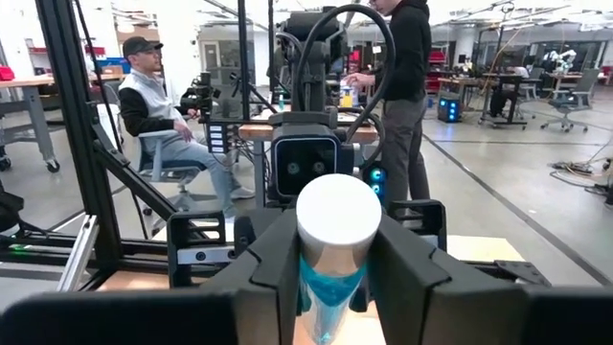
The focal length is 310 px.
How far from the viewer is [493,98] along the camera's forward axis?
17.091 feet

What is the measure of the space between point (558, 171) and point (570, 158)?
0.614 m

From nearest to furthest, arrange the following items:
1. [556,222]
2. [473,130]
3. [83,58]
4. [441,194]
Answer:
[83,58]
[556,222]
[441,194]
[473,130]

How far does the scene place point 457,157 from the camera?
3.856 m

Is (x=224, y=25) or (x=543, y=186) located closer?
(x=543, y=186)

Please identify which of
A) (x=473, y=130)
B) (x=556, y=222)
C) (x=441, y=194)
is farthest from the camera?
(x=473, y=130)

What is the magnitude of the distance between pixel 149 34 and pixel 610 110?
6948mm

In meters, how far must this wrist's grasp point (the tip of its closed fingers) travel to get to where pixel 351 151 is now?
0.125

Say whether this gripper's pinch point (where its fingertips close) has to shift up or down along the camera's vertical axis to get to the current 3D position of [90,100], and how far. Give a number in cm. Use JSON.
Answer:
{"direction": "up", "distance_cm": 12.5}

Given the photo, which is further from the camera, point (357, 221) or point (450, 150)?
point (450, 150)

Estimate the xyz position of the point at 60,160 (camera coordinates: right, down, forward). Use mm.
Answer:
(-3001, -114, 3777)

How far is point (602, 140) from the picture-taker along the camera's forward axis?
4.257 meters

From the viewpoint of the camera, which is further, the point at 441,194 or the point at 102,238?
the point at 441,194

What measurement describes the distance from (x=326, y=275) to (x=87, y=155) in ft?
1.761

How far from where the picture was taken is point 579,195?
2.793 metres

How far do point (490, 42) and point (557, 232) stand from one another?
13.154ft

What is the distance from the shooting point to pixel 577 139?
4448 mm

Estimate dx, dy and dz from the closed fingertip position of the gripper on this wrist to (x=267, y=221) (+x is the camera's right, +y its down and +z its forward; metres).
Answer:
(-0.033, 0.012, 0.075)

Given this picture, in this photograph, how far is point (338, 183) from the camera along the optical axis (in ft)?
0.276

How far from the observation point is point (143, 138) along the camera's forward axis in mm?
1979

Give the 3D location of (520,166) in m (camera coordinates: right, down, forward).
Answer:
(2.473, -0.041, 3.528)

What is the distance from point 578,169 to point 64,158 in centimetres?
598.3

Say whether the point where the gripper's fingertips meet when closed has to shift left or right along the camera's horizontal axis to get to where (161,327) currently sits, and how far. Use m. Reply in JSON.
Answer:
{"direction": "left", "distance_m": 0.027}

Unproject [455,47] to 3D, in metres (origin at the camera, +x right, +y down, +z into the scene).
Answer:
(2.617, -2.128, 5.359)

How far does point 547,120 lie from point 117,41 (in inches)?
267.45

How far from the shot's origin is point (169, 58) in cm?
431.3

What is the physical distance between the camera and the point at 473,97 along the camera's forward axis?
5661 millimetres
